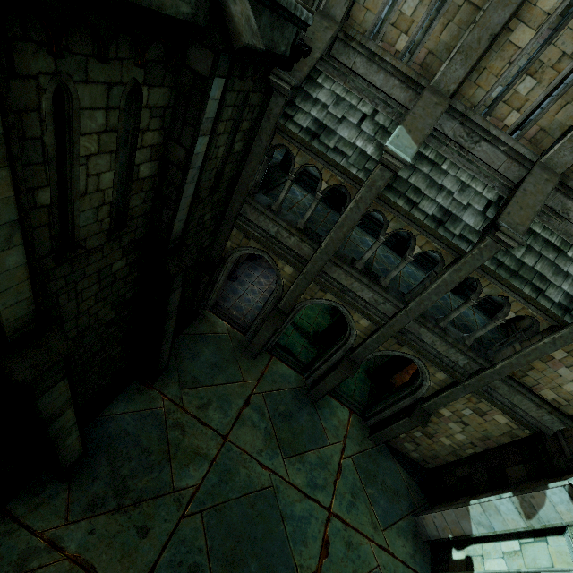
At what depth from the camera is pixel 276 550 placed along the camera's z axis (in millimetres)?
8305

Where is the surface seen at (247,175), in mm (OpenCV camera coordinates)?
(-1143, -3244, 8406)

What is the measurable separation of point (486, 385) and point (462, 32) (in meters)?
9.55

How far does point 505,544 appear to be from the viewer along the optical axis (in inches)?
333

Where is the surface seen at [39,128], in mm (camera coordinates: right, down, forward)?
(-2658, -1703, 3088)

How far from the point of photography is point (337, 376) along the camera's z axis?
1092 centimetres

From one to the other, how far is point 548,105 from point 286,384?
1165 centimetres

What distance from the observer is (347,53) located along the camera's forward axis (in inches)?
288

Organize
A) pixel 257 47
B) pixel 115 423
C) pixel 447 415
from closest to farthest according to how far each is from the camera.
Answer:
pixel 257 47 → pixel 115 423 → pixel 447 415

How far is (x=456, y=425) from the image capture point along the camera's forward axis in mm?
10555

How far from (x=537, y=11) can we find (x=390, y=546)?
15.2m

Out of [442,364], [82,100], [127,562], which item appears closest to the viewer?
[82,100]

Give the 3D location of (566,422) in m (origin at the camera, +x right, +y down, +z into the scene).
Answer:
(8.67, 4.20, 8.88)

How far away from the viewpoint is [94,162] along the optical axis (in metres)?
3.95

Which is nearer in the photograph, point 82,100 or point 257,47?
point 82,100

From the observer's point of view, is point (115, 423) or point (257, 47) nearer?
point (257, 47)

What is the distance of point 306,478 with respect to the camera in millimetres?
10008

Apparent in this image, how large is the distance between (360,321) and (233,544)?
24.5ft

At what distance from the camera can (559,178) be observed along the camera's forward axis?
6855 mm

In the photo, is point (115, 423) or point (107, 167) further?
point (115, 423)

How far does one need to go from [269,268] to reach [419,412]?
10577mm

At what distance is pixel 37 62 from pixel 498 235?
8302mm

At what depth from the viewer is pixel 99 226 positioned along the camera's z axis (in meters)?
4.79
